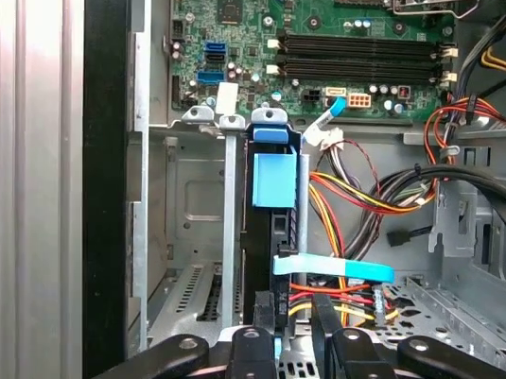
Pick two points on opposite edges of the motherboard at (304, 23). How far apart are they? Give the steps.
True size ≈ 24.2 cm
Edge pixels: (172, 18), (453, 29)
Size in the image = sqrt((453 - 172)^2 + (29 - 18)^2) = 281 px
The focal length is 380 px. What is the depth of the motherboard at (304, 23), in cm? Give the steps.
Distance = focal length * true size / size in the image = 380 * 24.2 / 281 = 32.7 cm
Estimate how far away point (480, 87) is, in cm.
33.8
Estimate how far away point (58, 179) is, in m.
0.333
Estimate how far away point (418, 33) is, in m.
0.325
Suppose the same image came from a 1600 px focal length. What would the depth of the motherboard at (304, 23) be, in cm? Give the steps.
Distance = focal length * true size / size in the image = 1600 * 24.2 / 281 = 137.8 cm
